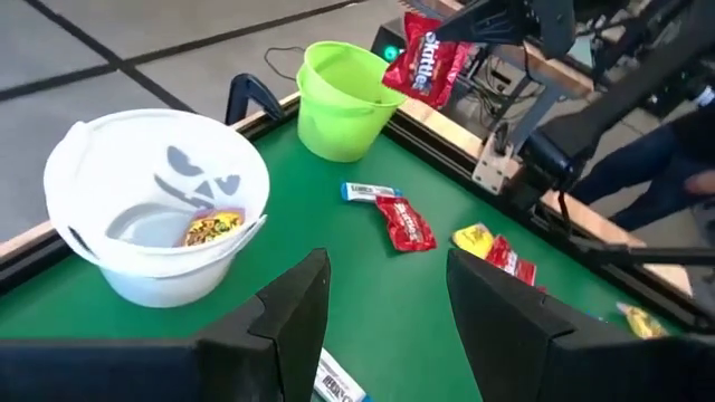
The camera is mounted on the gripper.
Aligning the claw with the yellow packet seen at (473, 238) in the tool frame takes 15.0 cm to the right and 16.7 cm down.
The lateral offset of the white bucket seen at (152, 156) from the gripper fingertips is 20.2 cm to the left.
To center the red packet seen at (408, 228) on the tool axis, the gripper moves 5.2 cm to the right and 13.7 cm down.
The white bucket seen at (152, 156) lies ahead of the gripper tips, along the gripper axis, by 22.8 cm.
